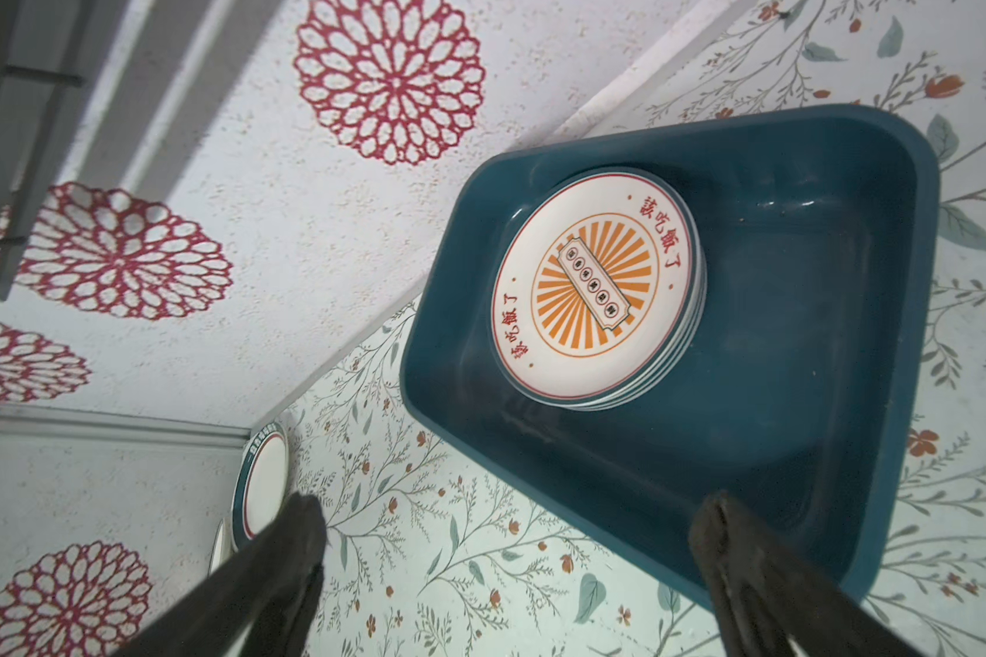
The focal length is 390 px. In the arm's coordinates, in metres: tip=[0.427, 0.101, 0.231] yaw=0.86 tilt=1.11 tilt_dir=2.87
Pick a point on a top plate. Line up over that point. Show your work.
Top plate: pixel (595, 275)
Where the gripper would land: (741, 513)
Gap right in the image ≈ -0.054 m
Gap up in the image ≈ 0.154 m
Image right, in the arm's axes = (cos(yaw), sin(yaw)) = (cos(0.86), sin(0.86)) = (0.652, 0.758)
Image up, in the arm's axes = (-sin(yaw), cos(yaw)) = (-0.758, 0.652)
Move = gap right · image right + gap up · image up = -0.054 · (0.652, 0.758) + 0.154 · (-0.758, 0.652) = (-0.152, 0.059) m
Goal = tip + move = (0.427, 0.101) + (-0.152, 0.059) = (0.275, 0.160) m
Length of the move = √((-0.152)² + 0.059²) = 0.163 m
Lined up already (within 0.02 m)? 0.163 ≥ 0.02, so no
